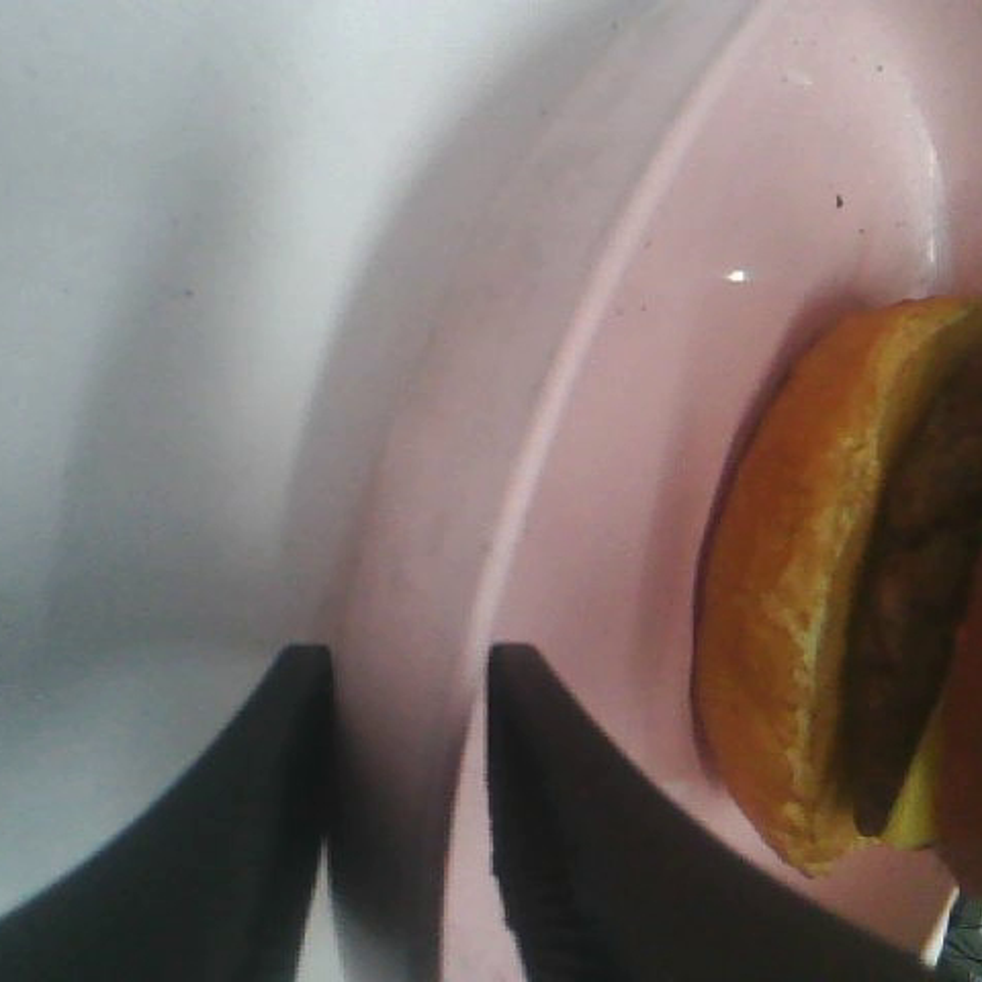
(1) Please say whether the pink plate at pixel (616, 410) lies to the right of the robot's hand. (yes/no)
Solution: yes
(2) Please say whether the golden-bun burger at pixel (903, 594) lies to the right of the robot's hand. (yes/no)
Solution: yes
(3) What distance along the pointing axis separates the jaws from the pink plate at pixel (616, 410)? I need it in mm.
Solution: 36 millimetres
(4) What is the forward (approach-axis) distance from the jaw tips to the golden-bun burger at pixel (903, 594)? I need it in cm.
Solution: 2.5 centimetres
